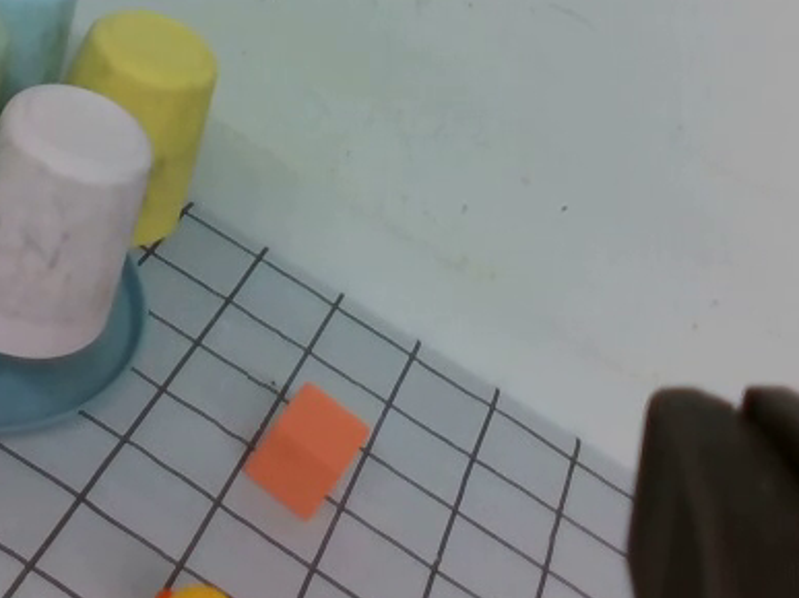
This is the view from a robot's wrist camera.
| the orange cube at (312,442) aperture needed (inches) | 1.2 |
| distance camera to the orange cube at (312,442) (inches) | 18.4 |
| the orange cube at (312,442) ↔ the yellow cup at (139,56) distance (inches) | 6.2 |
